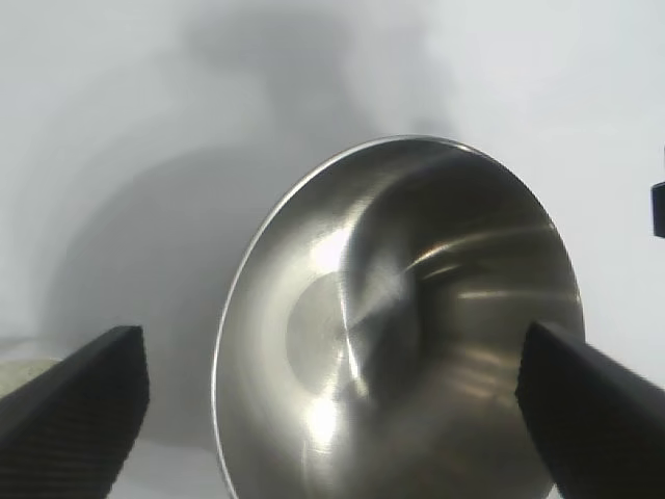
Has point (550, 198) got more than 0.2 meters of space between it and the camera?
Yes.
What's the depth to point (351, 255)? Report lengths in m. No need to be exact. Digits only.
0.34
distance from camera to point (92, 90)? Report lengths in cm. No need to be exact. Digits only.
29
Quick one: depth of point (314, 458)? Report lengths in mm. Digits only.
314
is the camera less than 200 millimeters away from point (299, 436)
No.
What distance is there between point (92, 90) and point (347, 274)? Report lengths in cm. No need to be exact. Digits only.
18
